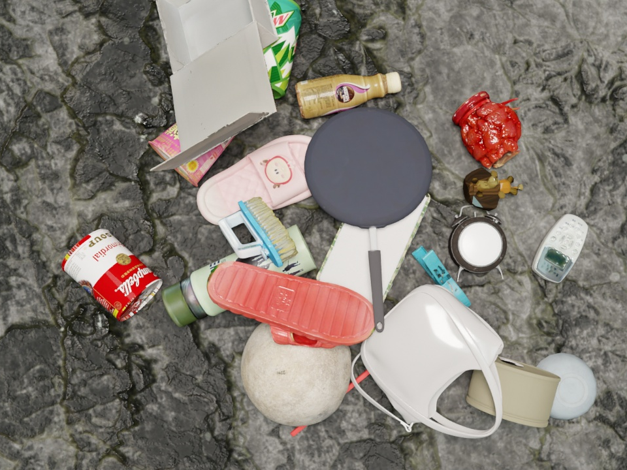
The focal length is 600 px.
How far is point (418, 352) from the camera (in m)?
0.830
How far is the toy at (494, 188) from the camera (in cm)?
95.9
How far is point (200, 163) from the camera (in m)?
0.883
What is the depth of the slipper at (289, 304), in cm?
86.6
